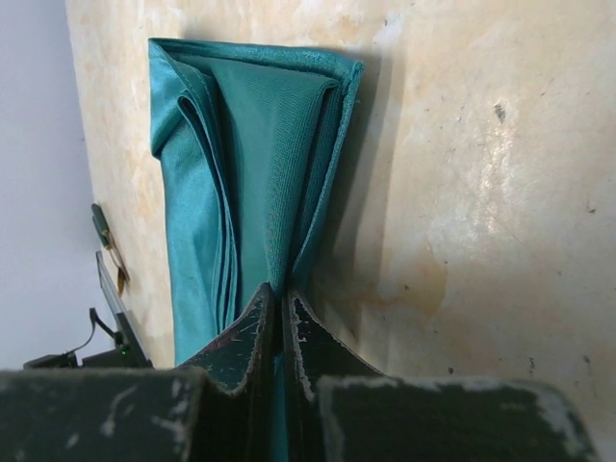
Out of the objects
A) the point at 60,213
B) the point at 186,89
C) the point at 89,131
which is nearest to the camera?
the point at 186,89

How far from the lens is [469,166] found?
0.313 feet

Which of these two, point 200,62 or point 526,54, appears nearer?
point 526,54

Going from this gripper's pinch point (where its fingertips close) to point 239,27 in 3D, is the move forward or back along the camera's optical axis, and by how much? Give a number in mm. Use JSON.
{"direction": "forward", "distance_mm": 24}

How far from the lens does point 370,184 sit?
12.4 centimetres

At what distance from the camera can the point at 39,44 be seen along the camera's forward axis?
0.612 metres

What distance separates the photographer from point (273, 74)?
14.6 centimetres

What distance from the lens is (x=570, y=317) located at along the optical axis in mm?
83

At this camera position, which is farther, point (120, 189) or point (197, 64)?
point (120, 189)

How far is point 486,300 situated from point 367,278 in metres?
0.041

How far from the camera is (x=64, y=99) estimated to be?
2.142 feet

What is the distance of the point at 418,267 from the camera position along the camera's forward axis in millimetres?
113

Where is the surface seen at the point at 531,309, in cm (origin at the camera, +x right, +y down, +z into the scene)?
(4.7, 1.7, 8.9)

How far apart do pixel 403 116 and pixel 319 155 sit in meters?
0.031

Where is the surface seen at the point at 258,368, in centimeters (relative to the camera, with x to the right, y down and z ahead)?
(-0.9, 2.6, 7.7)

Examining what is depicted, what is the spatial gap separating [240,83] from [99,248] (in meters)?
0.709

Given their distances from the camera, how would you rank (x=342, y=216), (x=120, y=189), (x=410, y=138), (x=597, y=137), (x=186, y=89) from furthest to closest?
(x=120, y=189) → (x=186, y=89) → (x=342, y=216) → (x=410, y=138) → (x=597, y=137)

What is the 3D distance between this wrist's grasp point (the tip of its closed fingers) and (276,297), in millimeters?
21

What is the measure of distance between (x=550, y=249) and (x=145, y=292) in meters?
0.427

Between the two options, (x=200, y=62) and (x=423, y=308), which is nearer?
(x=423, y=308)

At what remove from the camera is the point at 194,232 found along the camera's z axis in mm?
235

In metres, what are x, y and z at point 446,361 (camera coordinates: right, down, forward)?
(0.036, 0.034, 0.111)

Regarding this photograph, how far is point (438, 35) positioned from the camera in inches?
3.78

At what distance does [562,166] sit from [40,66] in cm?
75.0

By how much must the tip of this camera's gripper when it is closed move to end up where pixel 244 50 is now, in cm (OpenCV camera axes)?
(-1.6, -9.5, 2.1)

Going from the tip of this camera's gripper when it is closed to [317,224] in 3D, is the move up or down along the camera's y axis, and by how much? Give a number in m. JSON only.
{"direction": "up", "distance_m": 0.024}
